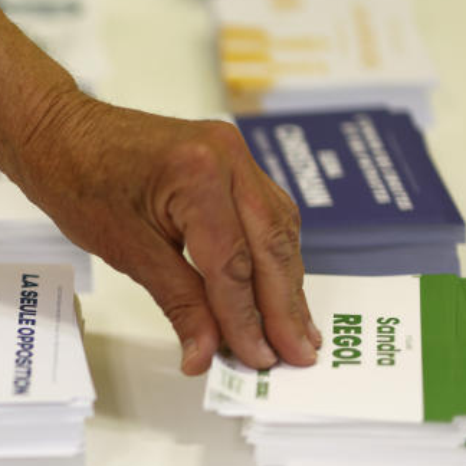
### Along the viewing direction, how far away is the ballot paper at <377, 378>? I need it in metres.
0.944

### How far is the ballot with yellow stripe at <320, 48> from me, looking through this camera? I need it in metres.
1.228

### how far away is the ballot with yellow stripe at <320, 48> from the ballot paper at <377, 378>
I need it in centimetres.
31.9

